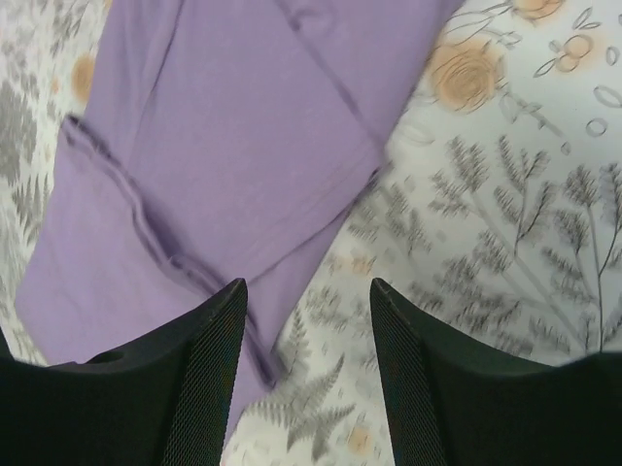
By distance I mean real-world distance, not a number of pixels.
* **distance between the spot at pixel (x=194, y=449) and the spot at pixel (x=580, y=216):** 6.2 inches.
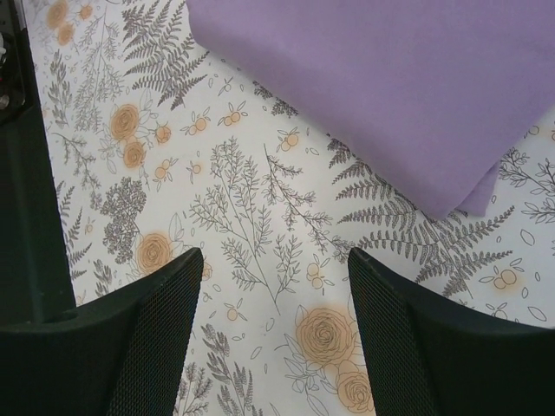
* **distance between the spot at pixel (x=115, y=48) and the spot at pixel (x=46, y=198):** 7.4 inches.
